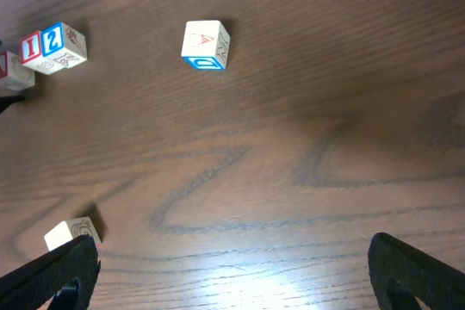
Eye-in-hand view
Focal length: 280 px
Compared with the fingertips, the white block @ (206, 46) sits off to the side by 1.9 cm to the left.
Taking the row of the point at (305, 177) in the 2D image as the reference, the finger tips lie below it.
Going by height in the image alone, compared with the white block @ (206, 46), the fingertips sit lower.
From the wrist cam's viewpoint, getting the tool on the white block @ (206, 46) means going up.
